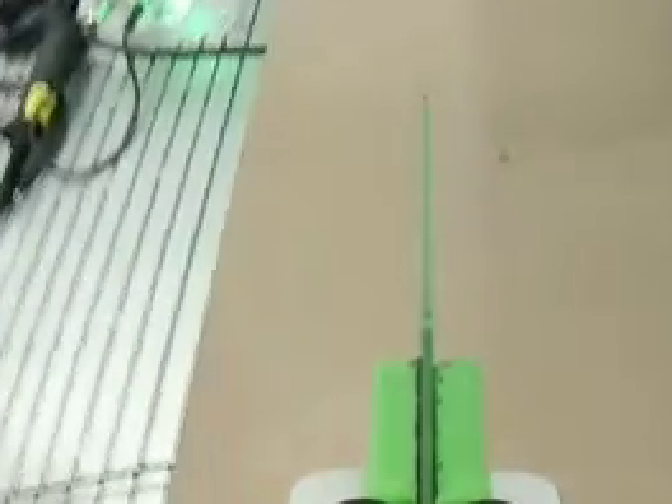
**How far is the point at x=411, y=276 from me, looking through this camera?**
519 millimetres

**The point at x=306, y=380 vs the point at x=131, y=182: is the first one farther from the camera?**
no

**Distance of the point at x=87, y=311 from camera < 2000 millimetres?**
yes

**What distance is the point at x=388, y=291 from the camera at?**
518 millimetres

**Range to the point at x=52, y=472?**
695 millimetres

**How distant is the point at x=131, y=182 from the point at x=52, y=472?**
304 millimetres

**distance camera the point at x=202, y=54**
897 millimetres

